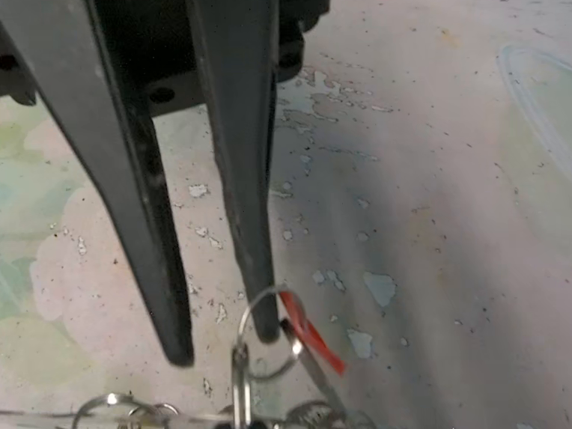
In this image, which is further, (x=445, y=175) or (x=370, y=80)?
(x=370, y=80)

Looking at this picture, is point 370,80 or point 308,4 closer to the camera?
point 308,4

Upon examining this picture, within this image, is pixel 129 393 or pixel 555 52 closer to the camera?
pixel 129 393

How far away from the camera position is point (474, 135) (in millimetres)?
391

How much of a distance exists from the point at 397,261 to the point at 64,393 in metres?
0.204

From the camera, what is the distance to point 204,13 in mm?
99

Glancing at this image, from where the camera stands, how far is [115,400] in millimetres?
265

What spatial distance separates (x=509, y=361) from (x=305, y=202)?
144mm

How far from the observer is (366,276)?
32.2 cm

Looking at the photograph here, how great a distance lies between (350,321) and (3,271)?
204 millimetres

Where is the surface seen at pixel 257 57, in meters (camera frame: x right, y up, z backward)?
(-0.006, 0.030, -0.099)

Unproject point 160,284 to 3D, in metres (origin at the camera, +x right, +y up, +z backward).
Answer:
(-0.024, -0.012, -0.094)

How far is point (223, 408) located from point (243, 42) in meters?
0.216

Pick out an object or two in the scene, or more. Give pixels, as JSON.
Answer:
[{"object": "small red-headed key", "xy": [311, 336]}]

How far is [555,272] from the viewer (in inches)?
13.69

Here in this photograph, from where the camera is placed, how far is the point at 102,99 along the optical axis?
0.302 ft

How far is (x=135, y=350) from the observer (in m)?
0.278

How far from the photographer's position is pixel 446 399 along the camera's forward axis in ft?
0.976
